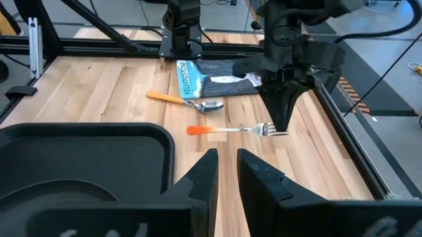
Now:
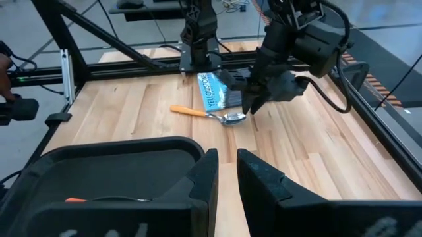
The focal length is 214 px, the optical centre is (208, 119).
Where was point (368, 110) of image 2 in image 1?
[335, 112]
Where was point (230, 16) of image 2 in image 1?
[220, 8]
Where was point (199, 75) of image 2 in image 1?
[178, 62]
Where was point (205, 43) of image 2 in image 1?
[187, 30]
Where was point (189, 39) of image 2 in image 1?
[170, 24]
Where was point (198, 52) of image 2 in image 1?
[179, 39]
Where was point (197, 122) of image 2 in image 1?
[171, 110]
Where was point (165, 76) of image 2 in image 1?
[143, 60]
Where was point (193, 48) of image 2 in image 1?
[174, 34]
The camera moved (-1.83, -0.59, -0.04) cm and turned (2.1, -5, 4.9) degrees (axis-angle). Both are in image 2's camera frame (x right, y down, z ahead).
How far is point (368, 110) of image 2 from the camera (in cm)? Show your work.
Same point in image 1: (335, 112)
Lens distortion: small
Corrected for the turn = (335, 112) rotated by (-2.1, 5, -4.9) degrees = (361, 107)
Parallax in x = 361 - 368 = -7 px, too small to triangulate
Depth by eye: about 48.9 cm
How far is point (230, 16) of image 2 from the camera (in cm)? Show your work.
Same point in image 1: (220, 8)
Lens distortion: small
Corrected for the turn = (220, 8) rotated by (-2.1, 5, -4.9) degrees = (229, 16)
Parallax in x = 229 - 230 = -1 px, too small to triangulate
Depth by eye: about 343.9 cm
